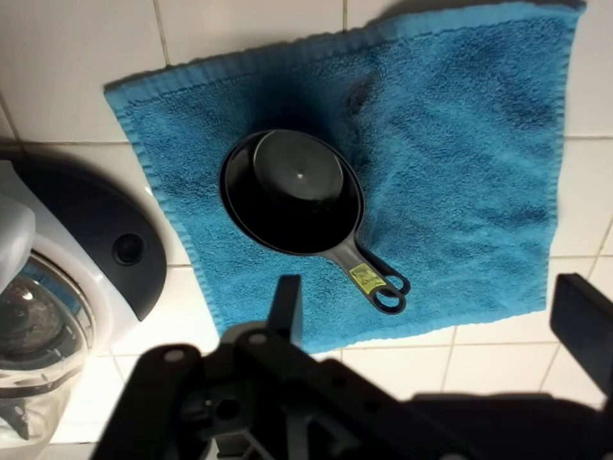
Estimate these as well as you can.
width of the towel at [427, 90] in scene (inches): 11.4
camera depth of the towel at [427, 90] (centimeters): 30.5
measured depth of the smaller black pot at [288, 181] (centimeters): 33.7
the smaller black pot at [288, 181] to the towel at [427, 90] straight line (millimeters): 114
